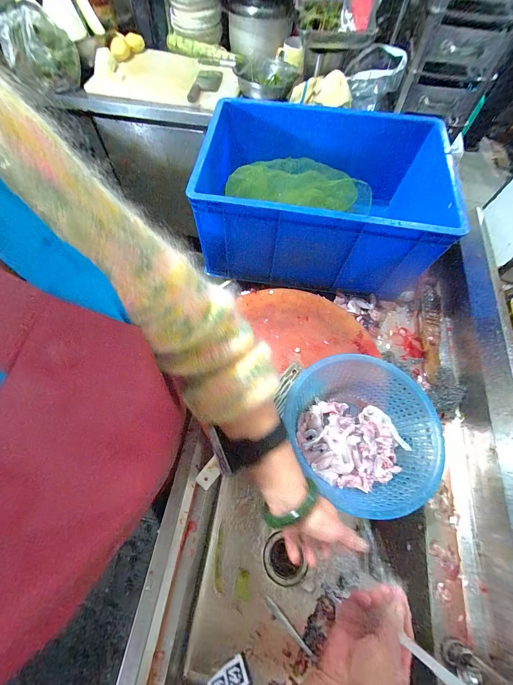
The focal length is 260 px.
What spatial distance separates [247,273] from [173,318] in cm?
46.2

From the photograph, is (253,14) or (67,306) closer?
(67,306)

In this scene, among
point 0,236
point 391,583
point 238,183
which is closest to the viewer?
point 0,236

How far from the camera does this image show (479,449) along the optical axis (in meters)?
0.499

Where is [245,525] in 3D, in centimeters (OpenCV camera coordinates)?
(-2.9, 47.0, 65.4)

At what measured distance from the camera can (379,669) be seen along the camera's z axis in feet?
0.804

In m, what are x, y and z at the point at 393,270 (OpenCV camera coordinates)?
(0.300, -0.156, 0.593)

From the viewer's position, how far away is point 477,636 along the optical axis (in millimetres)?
407

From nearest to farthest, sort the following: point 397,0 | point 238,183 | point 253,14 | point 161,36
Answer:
point 238,183 → point 397,0 → point 253,14 → point 161,36

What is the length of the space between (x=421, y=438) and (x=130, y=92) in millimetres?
1599

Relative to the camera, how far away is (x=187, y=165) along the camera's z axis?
3.723ft

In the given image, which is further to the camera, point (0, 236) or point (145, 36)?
point (145, 36)

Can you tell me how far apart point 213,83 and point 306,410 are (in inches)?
53.84

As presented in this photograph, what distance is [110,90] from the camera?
1100mm

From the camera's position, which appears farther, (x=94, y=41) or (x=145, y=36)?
(x=145, y=36)

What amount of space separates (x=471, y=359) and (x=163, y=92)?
4.685 ft

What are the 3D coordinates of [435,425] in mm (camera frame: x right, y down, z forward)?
(291, 136, 430)

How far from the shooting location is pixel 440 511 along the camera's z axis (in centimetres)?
48.3

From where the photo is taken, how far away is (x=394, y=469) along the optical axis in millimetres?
440

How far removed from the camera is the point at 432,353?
2.010ft

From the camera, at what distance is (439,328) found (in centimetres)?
63.4

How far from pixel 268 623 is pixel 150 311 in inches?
30.06

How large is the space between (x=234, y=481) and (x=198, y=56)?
1642 mm
